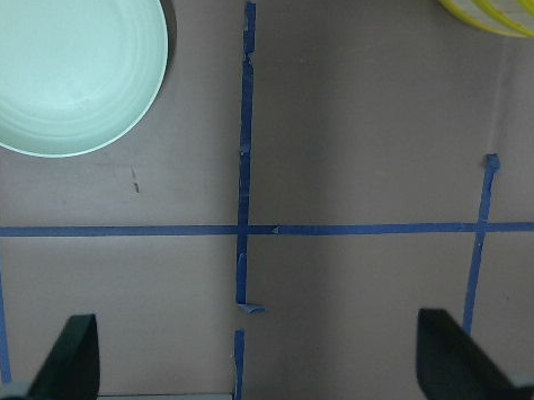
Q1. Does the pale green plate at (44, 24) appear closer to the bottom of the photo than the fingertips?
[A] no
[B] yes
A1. A

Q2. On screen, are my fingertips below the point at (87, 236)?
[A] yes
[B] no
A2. A

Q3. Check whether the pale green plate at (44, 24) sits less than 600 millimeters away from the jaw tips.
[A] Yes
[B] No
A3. A

